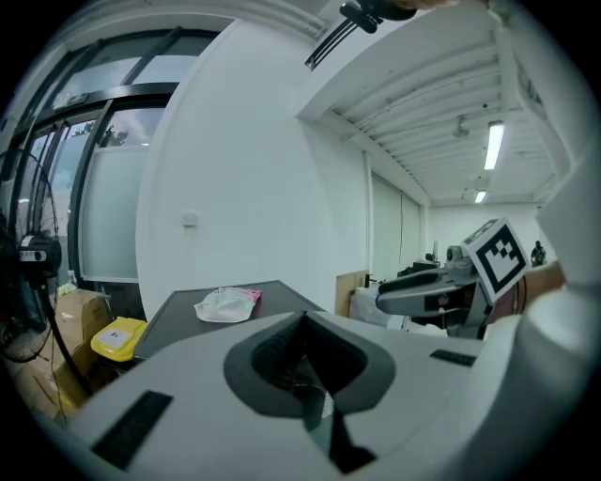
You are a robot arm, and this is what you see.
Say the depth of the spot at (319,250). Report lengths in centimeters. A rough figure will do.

136 cm

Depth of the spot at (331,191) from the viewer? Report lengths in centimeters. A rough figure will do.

144 cm

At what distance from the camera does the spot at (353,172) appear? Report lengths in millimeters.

1648 mm

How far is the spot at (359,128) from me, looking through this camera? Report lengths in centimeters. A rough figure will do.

156 cm

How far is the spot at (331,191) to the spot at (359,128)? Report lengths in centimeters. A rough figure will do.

114 cm

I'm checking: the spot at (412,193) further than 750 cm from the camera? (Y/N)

N

